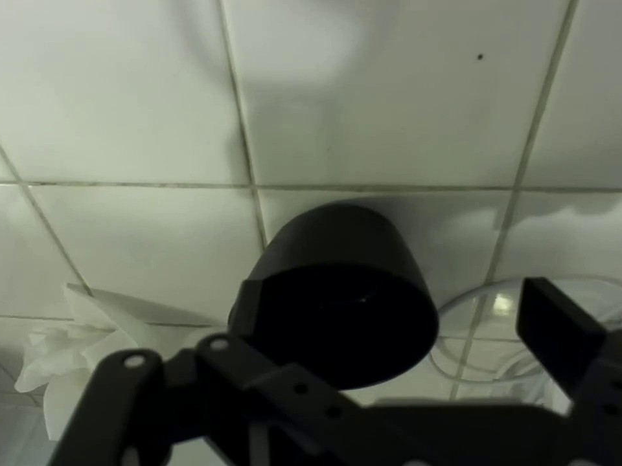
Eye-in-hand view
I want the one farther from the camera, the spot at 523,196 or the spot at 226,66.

The spot at 523,196

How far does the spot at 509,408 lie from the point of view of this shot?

9.5 centimeters

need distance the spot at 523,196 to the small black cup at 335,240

8.6 centimeters

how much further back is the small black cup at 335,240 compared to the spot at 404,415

9.4 centimeters

